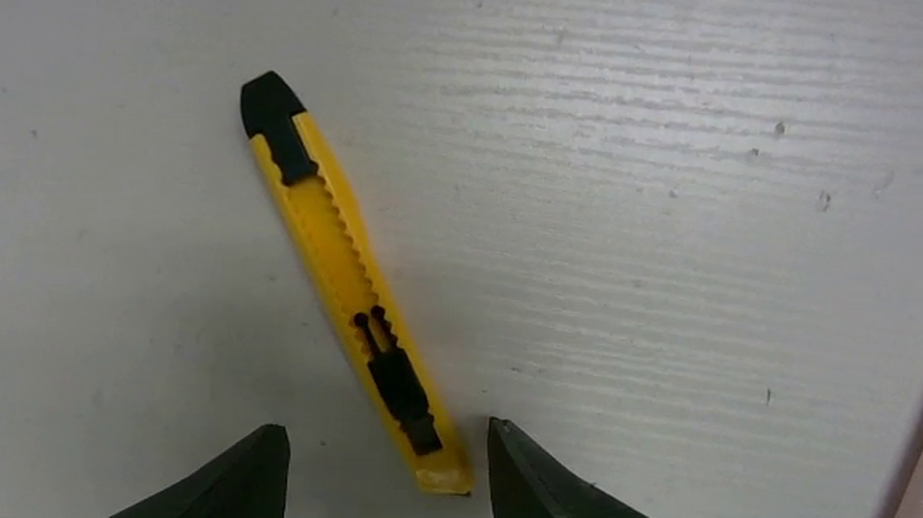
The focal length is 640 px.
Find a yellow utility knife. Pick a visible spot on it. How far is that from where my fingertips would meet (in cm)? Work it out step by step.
Where the fingertips would meet: pixel (387, 435), depth ≈ 14.9 cm
Yellow utility knife: pixel (307, 183), depth ≈ 14.0 cm
Ahead = object depth − fingertip depth = 14.0 − 14.9 = -0.9 cm
Right of the fingertips ≈ -1.7 cm
Down from the fingertips ≈ -5.6 cm
Straight-line distance = √(ahead² + right² + down²) = √((-0.9)² + (-1.7)² + (-5.6)²) = 5.9 cm
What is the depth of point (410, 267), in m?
0.147
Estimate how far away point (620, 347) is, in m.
0.147
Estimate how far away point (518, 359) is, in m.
0.149
